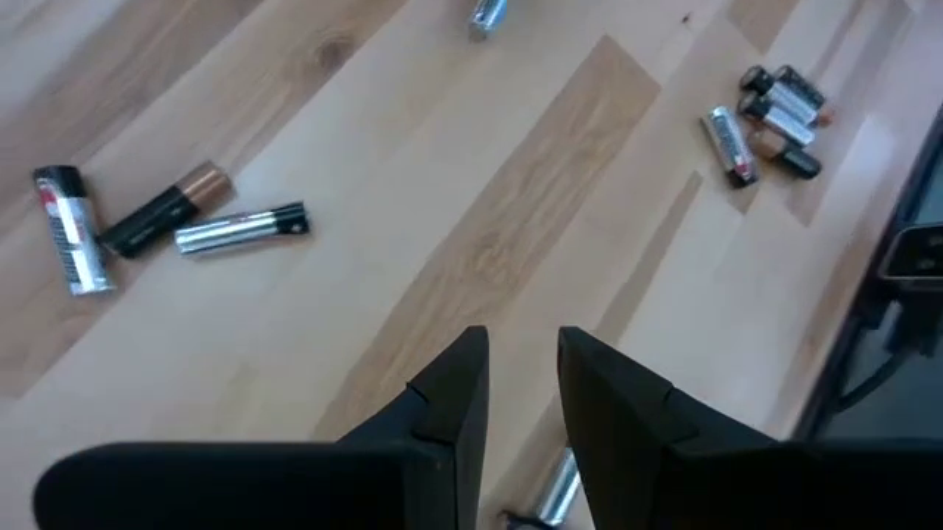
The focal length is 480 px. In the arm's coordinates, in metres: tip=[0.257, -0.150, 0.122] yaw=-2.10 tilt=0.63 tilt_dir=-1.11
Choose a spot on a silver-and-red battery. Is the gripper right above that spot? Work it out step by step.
Silver-and-red battery: pixel (56, 178)
Going straight down, the gripper lands at: (400, 353)
Offset right in the picture ≈ -0.135 m
Offset up in the picture ≈ 0.065 m
Picture right, in the arm's axes = (cos(yaw), sin(yaw)) = (cos(-2.10), sin(-2.10)) = (-0.505, -0.863)
Picture up, in the arm's axes = (-sin(yaw), cos(yaw)) = (0.863, -0.505)
Move = offset right × picture right + offset up × picture up = -0.135 × (-0.505, -0.863) + 0.065 × (0.863, -0.505) = (0.124, 0.084) m
Target = tip + move = (0.257, -0.150) + (0.124, 0.084) = (0.381, -0.066) m
Distance to move = √(0.124² + 0.084²) = 0.150 m
Lined up (within 0.02 m)? 0.150 ≥ 0.02, so no
